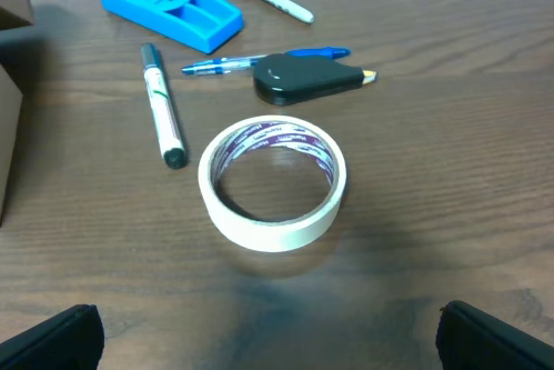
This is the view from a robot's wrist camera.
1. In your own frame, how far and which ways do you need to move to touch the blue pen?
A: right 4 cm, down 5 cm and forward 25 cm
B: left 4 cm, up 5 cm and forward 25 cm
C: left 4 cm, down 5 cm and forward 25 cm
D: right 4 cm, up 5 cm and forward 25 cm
B
